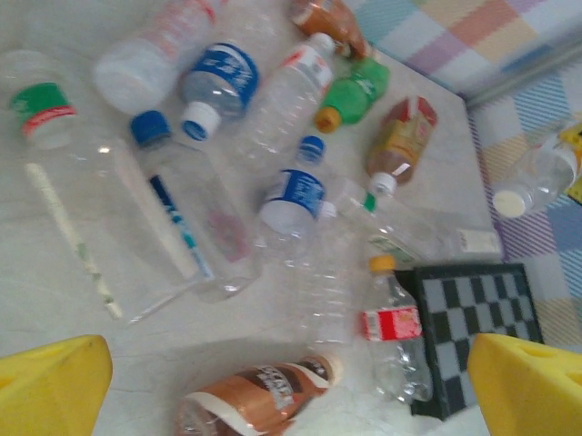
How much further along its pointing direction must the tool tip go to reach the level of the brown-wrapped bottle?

About 10.9 centimeters.

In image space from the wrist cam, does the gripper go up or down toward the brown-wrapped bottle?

Down.

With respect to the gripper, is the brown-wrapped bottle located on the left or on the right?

Left.

